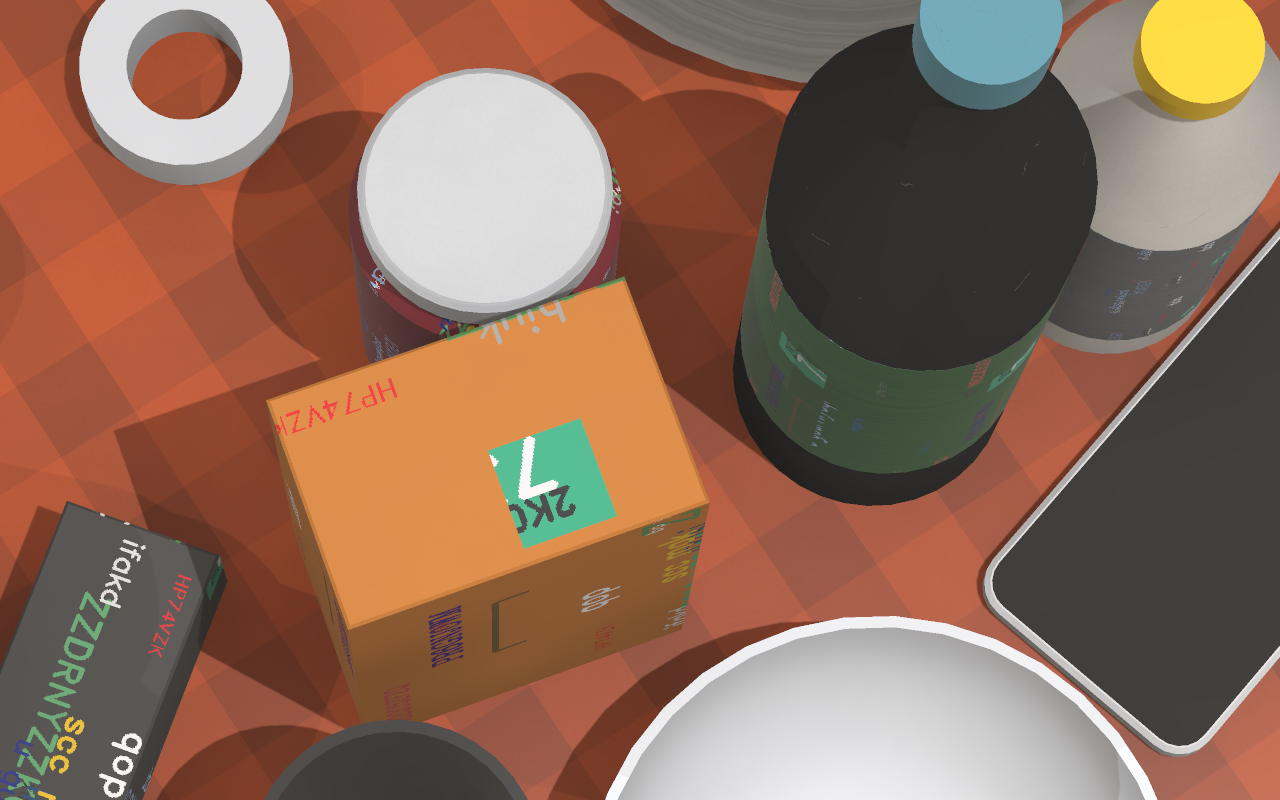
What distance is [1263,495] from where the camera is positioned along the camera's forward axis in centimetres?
118.0

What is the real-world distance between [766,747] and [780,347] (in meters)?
0.124

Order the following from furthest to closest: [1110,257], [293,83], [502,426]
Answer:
[293,83]
[1110,257]
[502,426]

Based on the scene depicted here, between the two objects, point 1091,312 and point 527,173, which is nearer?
point 527,173

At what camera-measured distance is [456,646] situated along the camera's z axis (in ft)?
3.536

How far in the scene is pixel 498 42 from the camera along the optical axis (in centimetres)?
121.3

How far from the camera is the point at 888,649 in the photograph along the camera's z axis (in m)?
1.134

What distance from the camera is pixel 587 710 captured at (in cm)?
116.8

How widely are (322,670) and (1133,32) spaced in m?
0.285

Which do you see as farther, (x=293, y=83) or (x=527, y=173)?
(x=293, y=83)

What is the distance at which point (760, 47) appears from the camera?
3.911 feet

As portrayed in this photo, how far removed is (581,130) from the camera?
1070 millimetres

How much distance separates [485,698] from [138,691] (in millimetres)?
97

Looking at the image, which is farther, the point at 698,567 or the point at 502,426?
the point at 698,567

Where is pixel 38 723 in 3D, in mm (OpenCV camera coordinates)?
(-157, 84, 1126)

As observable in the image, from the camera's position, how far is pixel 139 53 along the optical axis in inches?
47.40

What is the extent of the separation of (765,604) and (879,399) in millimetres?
123

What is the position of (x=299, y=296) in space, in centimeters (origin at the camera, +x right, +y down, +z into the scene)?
(-9.4, -2.9, 119.3)

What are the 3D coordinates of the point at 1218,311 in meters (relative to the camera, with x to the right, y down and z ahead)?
(0.160, -0.024, 1.192)

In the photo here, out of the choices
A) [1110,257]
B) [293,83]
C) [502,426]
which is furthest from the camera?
[293,83]

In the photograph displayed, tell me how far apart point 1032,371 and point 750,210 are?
9.0 centimetres

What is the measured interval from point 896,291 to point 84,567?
25.9cm

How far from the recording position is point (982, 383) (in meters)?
1.067
